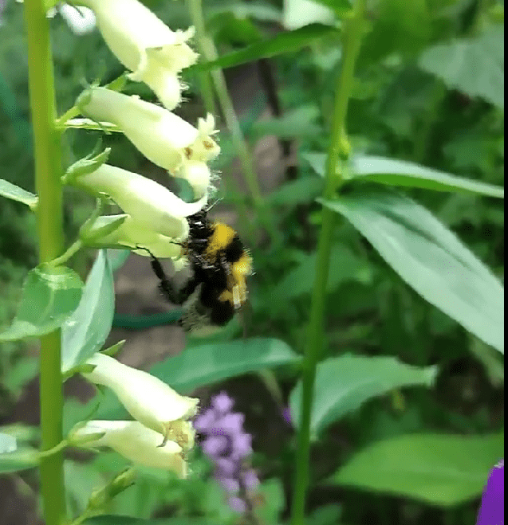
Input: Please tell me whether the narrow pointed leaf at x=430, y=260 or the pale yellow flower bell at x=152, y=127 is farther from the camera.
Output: The narrow pointed leaf.
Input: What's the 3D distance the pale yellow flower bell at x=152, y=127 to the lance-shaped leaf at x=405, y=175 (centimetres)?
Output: About 5.6 cm.
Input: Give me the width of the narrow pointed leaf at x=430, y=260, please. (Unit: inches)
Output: About 0.5 in.
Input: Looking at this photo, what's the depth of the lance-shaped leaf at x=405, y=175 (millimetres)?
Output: About 190 mm.
